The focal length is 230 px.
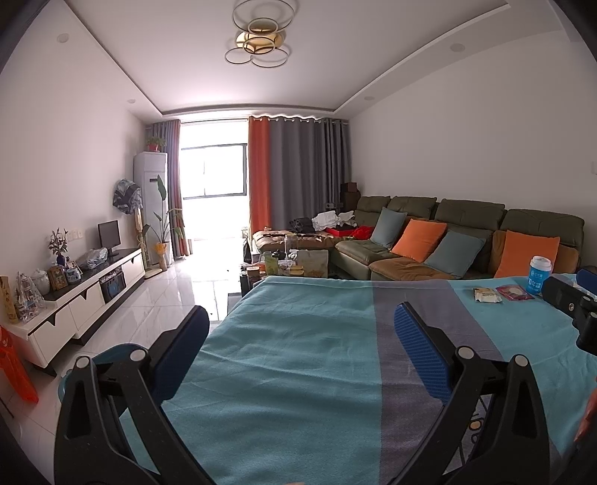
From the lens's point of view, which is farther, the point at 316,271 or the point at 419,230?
the point at 419,230

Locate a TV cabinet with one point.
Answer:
[86, 298]

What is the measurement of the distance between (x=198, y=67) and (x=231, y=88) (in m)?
0.74

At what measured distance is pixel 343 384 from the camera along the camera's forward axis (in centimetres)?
18.6

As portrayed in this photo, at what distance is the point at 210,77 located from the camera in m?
2.05

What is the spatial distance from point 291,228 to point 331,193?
1.09 metres

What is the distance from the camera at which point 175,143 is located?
3086 mm

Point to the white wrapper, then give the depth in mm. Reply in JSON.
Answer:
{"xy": [487, 295], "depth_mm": 285}

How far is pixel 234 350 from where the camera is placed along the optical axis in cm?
23.7

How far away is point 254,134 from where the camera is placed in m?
3.45

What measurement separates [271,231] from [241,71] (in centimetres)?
219.3

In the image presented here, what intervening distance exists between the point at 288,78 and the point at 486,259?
2.78 meters

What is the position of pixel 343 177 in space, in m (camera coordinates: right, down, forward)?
(0.735, -1.090, 3.870)

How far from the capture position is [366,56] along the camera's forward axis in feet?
5.65

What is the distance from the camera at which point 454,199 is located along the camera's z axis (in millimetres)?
1792

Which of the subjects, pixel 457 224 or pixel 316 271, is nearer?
pixel 316 271

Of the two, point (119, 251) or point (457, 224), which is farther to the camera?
point (119, 251)

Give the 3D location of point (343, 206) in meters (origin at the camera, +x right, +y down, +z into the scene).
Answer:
(0.673, -0.537, 3.647)

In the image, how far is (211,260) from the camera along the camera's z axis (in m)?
3.33
